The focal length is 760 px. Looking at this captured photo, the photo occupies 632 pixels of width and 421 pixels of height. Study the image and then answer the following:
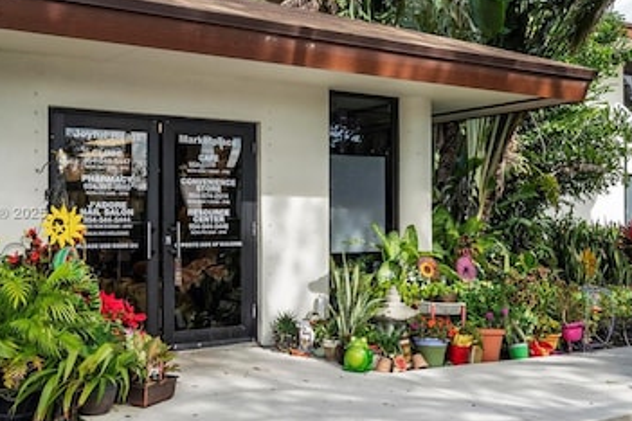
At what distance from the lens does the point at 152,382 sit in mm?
5661

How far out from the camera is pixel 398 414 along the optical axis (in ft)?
17.5

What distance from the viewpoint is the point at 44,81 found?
272 inches

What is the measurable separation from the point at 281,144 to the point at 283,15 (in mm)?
1365

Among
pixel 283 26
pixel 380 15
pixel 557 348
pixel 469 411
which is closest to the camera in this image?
pixel 469 411

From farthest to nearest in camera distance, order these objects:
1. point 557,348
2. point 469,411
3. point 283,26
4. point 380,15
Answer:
1. point 380,15
2. point 557,348
3. point 283,26
4. point 469,411

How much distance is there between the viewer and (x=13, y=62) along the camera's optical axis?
6771mm

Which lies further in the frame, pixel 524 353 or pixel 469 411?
pixel 524 353

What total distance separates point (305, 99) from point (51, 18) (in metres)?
3.21

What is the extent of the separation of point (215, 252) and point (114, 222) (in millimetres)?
1044

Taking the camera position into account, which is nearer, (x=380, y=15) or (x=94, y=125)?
(x=94, y=125)

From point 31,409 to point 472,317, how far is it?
13.7ft

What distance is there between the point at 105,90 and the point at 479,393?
168 inches

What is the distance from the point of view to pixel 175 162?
753 centimetres

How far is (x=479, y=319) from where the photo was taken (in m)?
7.60

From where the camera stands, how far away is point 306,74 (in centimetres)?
757

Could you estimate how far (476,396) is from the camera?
5.84 meters

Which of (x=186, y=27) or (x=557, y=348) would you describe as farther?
(x=557, y=348)

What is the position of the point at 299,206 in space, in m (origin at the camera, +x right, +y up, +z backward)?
(-0.16, 0.05, -8.21)

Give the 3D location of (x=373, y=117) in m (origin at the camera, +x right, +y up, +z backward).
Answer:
(0.67, 1.07, -8.79)

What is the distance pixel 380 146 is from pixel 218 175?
82.1 inches

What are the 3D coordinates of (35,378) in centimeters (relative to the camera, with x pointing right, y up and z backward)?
(-176, -106, -500)

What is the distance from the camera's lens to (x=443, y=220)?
973 centimetres
